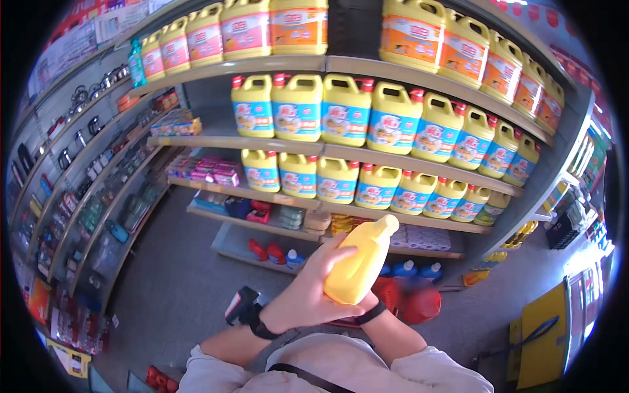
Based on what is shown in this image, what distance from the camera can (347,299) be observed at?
10.18 inches

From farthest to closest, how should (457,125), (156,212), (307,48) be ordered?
(156,212) > (457,125) > (307,48)

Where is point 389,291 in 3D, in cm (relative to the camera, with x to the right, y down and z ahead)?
(53.1, 66.4, 120.9)

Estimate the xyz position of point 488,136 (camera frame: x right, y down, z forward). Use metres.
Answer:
(0.580, -0.196, 0.452)

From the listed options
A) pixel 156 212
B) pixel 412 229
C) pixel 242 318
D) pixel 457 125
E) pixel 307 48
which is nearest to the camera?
pixel 242 318

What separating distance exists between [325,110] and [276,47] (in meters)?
0.241

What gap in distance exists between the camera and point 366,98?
1.641 ft

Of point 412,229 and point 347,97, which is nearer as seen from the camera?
point 347,97

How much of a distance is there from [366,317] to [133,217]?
2.258m

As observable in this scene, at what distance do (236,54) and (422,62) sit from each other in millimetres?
501

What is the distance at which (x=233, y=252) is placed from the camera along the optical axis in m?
1.404

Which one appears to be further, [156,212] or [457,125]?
[156,212]

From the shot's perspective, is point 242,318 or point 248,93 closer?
point 242,318

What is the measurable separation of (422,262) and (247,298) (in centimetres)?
120.6

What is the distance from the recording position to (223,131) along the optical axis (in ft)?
4.462

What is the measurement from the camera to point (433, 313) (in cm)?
108.6

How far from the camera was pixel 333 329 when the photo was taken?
1.182m

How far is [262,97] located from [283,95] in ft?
0.236

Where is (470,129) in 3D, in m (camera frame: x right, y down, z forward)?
(0.497, -0.210, 0.460)

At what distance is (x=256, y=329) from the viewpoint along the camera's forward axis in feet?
0.820

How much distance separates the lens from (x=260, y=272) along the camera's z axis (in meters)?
1.518

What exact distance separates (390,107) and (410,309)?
1366mm

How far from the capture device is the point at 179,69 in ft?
1.565
